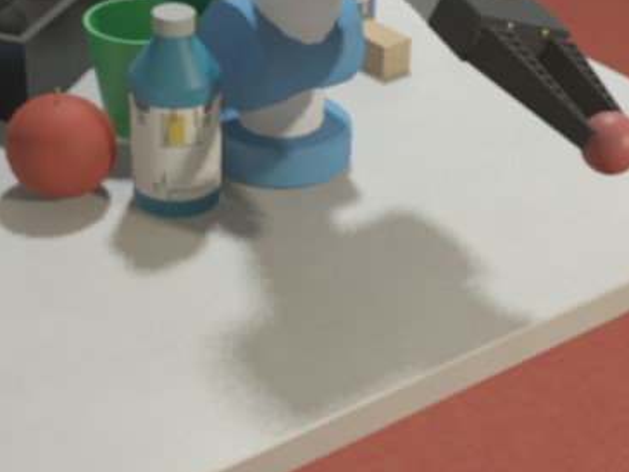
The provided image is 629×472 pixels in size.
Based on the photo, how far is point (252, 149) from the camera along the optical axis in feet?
3.824

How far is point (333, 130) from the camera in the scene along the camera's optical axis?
1194 millimetres

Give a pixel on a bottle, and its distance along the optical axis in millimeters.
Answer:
(174, 119), 1096 millimeters

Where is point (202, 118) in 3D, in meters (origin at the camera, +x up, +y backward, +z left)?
(0.086, -1.104, 0.081)

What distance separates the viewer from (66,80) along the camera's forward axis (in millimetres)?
1307

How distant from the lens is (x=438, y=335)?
102.0cm

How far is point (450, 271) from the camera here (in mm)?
1088

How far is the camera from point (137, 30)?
126.5cm

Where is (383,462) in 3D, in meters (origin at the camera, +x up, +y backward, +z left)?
(-0.317, -2.112, -0.096)

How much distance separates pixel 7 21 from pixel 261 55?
40.0 centimetres

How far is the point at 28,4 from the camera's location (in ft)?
4.795

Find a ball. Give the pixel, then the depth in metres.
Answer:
(614, 143), 0.908 metres

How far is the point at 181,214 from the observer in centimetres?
113.8
